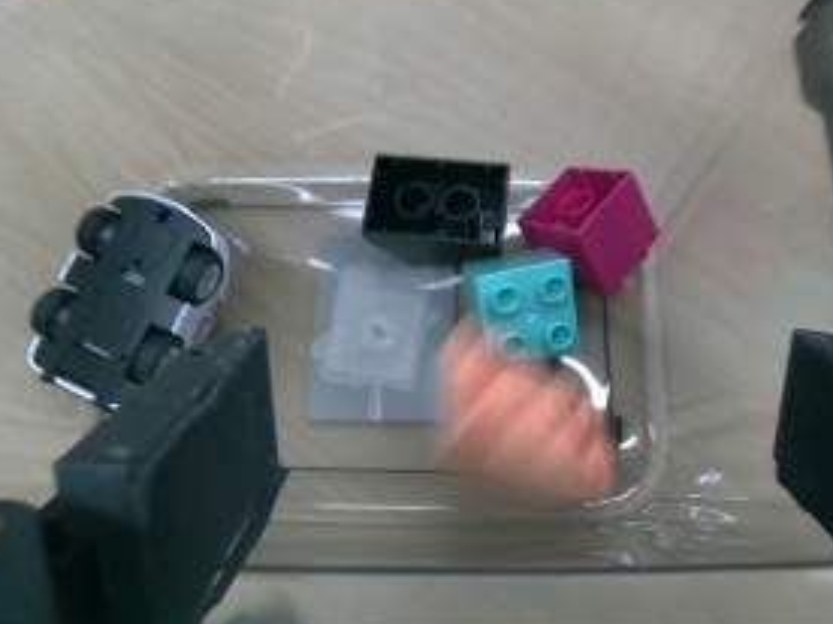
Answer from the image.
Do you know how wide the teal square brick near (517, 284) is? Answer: 3.4 cm.
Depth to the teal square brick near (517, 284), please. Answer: 21.4 cm.
